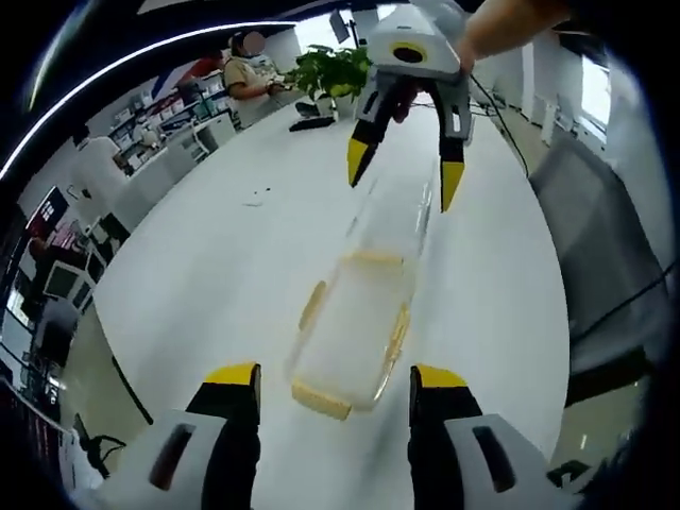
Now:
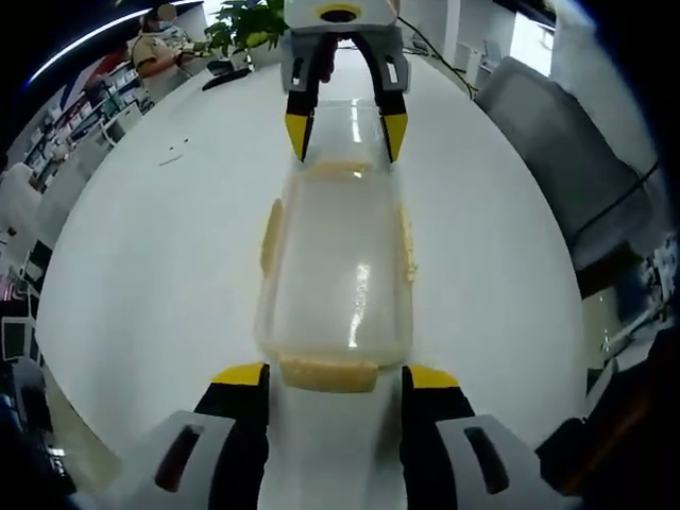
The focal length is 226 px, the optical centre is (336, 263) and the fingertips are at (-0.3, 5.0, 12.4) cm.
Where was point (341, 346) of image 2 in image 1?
[337, 388]
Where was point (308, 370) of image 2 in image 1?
[310, 396]
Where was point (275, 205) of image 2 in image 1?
[321, 282]
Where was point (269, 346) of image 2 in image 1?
[291, 376]
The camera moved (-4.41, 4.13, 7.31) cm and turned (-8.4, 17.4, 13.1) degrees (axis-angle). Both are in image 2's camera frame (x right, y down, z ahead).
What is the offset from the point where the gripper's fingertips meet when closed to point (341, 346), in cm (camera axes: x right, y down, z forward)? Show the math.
In image 1: (337, 388)
Lens distortion: too large to triangulate
Estimated depth ≈ 14.8 cm
Right of the camera ≈ 0.3 cm
Down from the camera ≈ 5.7 cm
Offset = (right, down, depth) − fingertips = (0.3, 5.7, 14.8) − (-0.3, 5.0, 12.4) = (0.6, 0.7, 2.4) cm
If I closed now, would that point be between the fingertips? no
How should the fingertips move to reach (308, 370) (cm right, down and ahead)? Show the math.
In image 1: (310, 396)
Lens distortion: noticeable, but triangulation still works here
With the camera's turn undone = (310, 396) rotated by (8.4, -17.4, -13.1) degrees = (269, 371)
Shift in x = 269 − 308 = -39 px
Pixels from centre = 269 − 336 = -67 px
Depth = (focal length × move right − pixels from centre × move ahead) / shift = (226 × (-4.41) − (-67) × 7.31) / (-39) = (-996.66 − (-489.77)) / (-39) = -506.89 / (-39) = 13.0 cm
Right of the camera ≈ -1.7 cm
Down from the camera ≈ 6.7 cm
Offset = (right, down, depth) − fingertips = (-1.7, 6.7, 13.0) − (-0.3, 5.0, 12.4) = (-1.4, 1.7, 0.6) cm
If I closed now, would that point be between the fingertips? maybe
